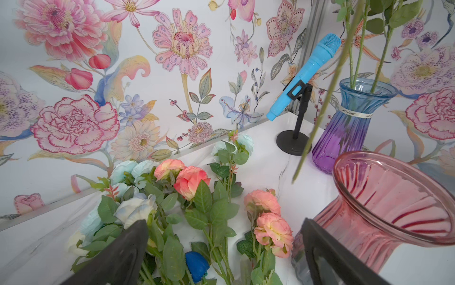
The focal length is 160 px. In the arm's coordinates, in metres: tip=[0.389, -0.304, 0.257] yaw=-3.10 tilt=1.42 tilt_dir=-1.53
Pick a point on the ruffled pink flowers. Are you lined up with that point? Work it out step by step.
Ruffled pink flowers: at (191, 181)
Going straight down, the gripper lands: below the picture
Gap right in the picture ≈ -0.070 m
Gap up in the picture ≈ 0.171 m
Picture right, in the arm's axes = (cos(yaw), sin(yaw)) = (cos(-3.10), sin(-3.10)) = (-0.999, -0.042)
Picture up, in the arm's axes = (-sin(yaw), cos(yaw)) = (0.042, -0.999)
Move = gap right * picture right + gap up * picture up = -0.070 * (-0.999, -0.042) + 0.171 * (0.042, -0.999) = (0.077, -0.168) m
Goal = tip + move = (0.389, -0.304) + (0.077, -0.168) = (0.466, -0.472) m
Length of the move = sqrt(0.077^2 + (-0.168)^2) = 0.185 m
Lined up (within 0.02 m)? 0.185 >= 0.02, so no
